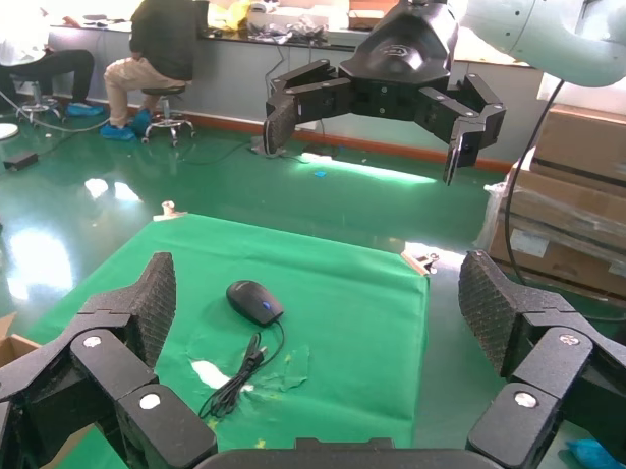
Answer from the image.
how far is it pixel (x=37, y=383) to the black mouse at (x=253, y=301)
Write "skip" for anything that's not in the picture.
641 millimeters.
